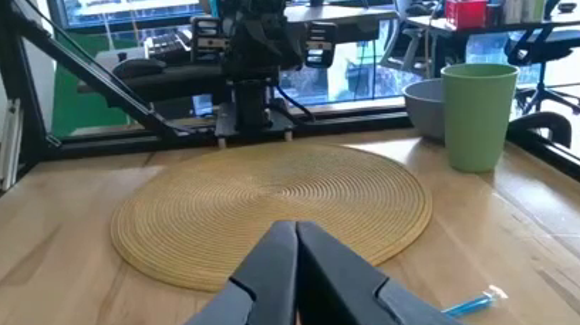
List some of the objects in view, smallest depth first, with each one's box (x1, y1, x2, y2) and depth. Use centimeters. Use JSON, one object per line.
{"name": "round woven placemat", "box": [111, 143, 432, 291], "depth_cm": 50.3}
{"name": "green plastic cup", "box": [442, 64, 519, 173], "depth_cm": 52.9}
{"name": "gray bowl", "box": [404, 79, 445, 141], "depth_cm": 65.7}

